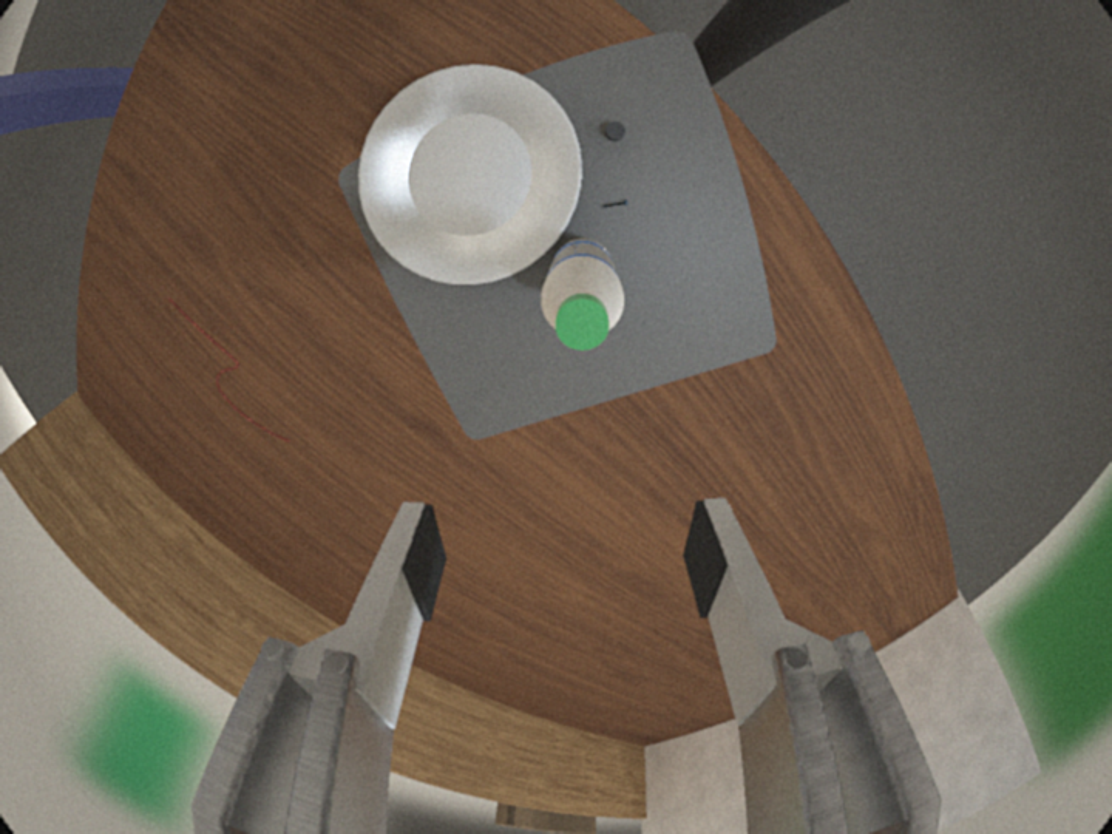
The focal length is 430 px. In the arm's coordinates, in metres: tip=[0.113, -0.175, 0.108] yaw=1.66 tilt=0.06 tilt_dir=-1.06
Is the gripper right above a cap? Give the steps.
Cap: pixel (615, 132)
Where the gripper would land: (576, 337)
Error right in the picture ≈ 0.032 m
Error up in the picture ≈ 0.132 m
Picture right, in the arm's axes = (cos(yaw), sin(yaw)) = (cos(1.66), sin(1.66)) = (-0.089, 0.996)
Picture up, in the arm's axes = (-sin(yaw), cos(yaw)) = (-0.996, -0.089)
Move = error right · picture right + error up · picture up = 0.032 · (-0.089, 0.996) + 0.132 · (-0.996, -0.089) = (-0.134, 0.020) m
New position = tip + move = (0.113, -0.175) + (-0.134, 0.020) = (-0.021, -0.155) m
Length of the move = √((-0.134)² + 0.020²) = 0.135 m
Lined up (within 0.02 m)? 0.135 ≥ 0.02, so no
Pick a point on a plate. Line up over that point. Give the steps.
Plate: pixel (470, 175)
Where the gripper would land: (576, 337)
Error right in the picture ≈ -0.096 m
Error up in the picture ≈ 0.098 m
Picture right, in the arm's axes = (cos(yaw), sin(yaw)) = (cos(1.66), sin(1.66)) = (-0.089, 0.996)
Picture up, in the arm's axes = (-sin(yaw), cos(yaw)) = (-0.996, -0.089)
Move = error right · picture right + error up · picture up = -0.096 · (-0.089, 0.996) + 0.098 · (-0.996, -0.089) = (-0.089, -0.104) m
New position = tip + move = (0.113, -0.175) + (-0.089, -0.104) = (0.024, -0.279) m
Length of the move = √((-0.089)² + (-0.104)²) = 0.137 m
Already lined up (within 0.02 m)? 0.137 ≥ 0.02, so no
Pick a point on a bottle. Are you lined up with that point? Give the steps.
Bottle: pixel (583, 309)
Where the gripper would land: (576, 337)
Error right in the picture ≈ 0.005 m
Error up in the picture ≈ 0.017 m
Picture right, in the arm's axes = (cos(yaw), sin(yaw)) = (cos(1.66), sin(1.66)) = (-0.089, 0.996)
Picture up, in the arm's axes = (-sin(yaw), cos(yaw)) = (-0.996, -0.089)
Move = error right · picture right + error up · picture up = 0.005 · (-0.089, 0.996) + 0.017 · (-0.996, -0.089) = (-0.017, 0.003) m
New position = tip + move = (0.113, -0.175) + (-0.017, 0.003) = (0.096, -0.172) m
Length of the move = √((-0.017)² + 0.003²) = 0.017 m
Lined up (within 0.02 m)? 0.017 < 0.02, so yes
